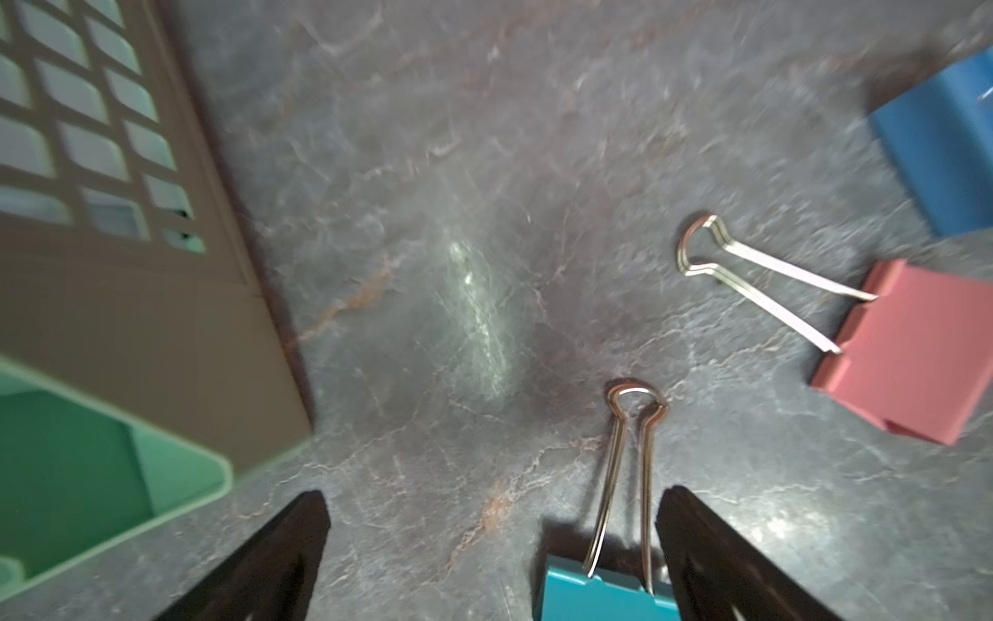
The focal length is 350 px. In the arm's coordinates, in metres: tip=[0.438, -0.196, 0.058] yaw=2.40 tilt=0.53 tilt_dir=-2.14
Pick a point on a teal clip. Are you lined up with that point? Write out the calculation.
Teal clip: pixel (584, 593)
Going straight down, the gripper lands at: (505, 445)
Gap right in the image ≈ 0.029 m
Gap up in the image ≈ -0.045 m
Image right, in the arm's axes = (cos(yaw), sin(yaw)) = (cos(2.40), sin(2.40)) = (-0.737, 0.675)
Image up, in the arm's axes = (-sin(yaw), cos(yaw)) = (-0.675, -0.737)
Move = gap right · image right + gap up · image up = 0.029 · (-0.737, 0.675) + (-0.045) · (-0.675, -0.737) = (0.009, 0.053) m
New position = tip + move = (0.438, -0.196) + (0.009, 0.053) = (0.447, -0.143) m
Distance to move = √(0.009² + 0.053²) = 0.054 m
Lined up (within 0.02 m)? 0.054 ≥ 0.02, so no
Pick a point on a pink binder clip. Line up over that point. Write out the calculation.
Pink binder clip: pixel (905, 369)
Going straight down, the gripper lands at: (505, 445)
Gap right in the image ≈ 0.139 m
Gap up in the image ≈ 0.031 m
Image right, in the arm's axes = (cos(yaw), sin(yaw)) = (cos(2.40), sin(2.40)) = (-0.737, 0.675)
Image up, in the arm's axes = (-sin(yaw), cos(yaw)) = (-0.675, -0.737)
Move = gap right · image right + gap up · image up = 0.139 · (-0.737, 0.675) + 0.031 · (-0.675, -0.737) = (-0.123, 0.071) m
New position = tip + move = (0.438, -0.196) + (-0.123, 0.071) = (0.315, -0.125) m
Distance to move = √((-0.123)² + 0.071²) = 0.142 m
Lined up already (within 0.02 m)? 0.142 ≥ 0.02, so no
